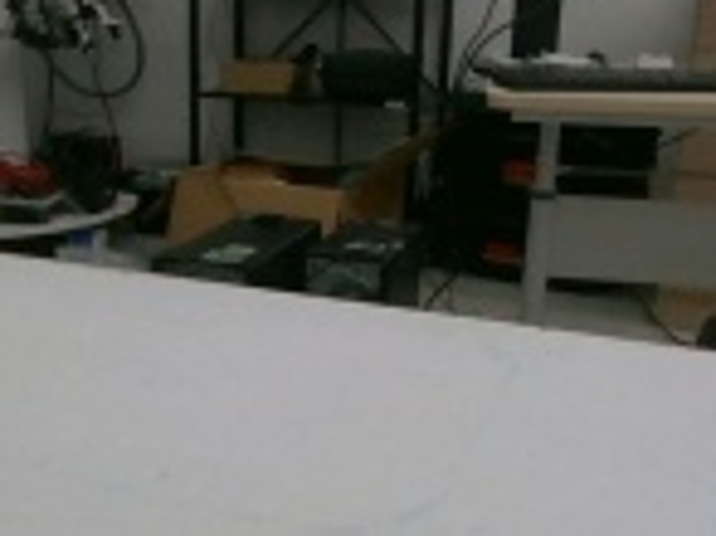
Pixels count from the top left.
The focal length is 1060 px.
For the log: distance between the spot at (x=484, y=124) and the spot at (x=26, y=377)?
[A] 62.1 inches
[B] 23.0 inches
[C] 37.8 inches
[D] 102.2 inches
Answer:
D
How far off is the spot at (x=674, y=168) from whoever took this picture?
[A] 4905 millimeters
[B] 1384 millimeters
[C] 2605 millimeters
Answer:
C
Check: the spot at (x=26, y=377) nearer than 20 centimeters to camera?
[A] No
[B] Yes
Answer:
A
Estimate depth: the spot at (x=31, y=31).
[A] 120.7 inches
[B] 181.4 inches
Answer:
A
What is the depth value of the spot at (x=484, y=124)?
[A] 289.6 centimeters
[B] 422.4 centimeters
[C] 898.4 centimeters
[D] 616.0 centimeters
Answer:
A
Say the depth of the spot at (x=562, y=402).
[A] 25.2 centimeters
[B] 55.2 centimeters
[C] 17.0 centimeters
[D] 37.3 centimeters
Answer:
D
